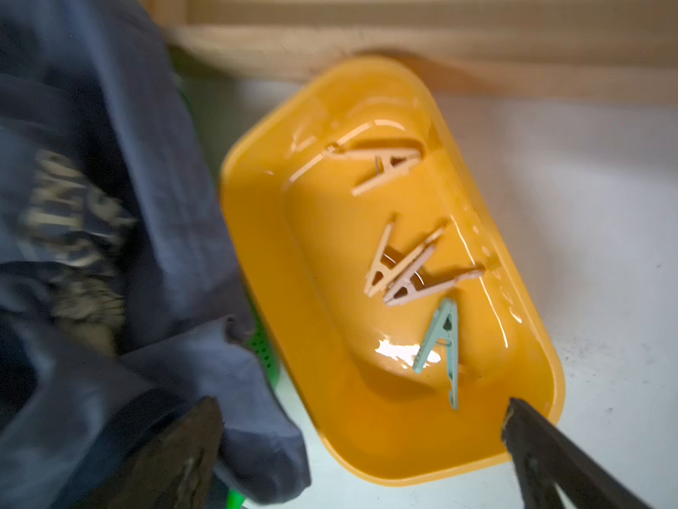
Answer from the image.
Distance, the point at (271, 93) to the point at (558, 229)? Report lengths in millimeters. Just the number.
253
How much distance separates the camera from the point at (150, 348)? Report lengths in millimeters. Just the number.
181
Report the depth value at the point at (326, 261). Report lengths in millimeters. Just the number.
255
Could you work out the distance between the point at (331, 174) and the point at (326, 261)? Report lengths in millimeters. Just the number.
71
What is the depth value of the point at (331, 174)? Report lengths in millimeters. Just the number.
244
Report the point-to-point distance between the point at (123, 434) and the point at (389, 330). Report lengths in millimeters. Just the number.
179
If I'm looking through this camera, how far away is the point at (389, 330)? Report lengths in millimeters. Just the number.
244
